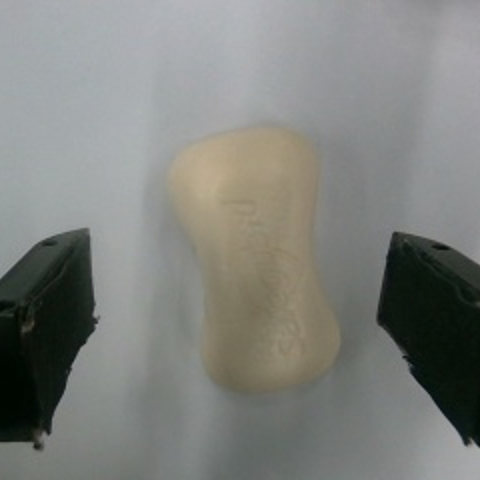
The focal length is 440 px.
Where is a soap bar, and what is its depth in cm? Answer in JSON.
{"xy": [243, 179], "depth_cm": 13.4}
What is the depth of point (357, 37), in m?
0.157
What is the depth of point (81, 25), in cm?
15.0
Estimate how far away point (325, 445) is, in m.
0.192
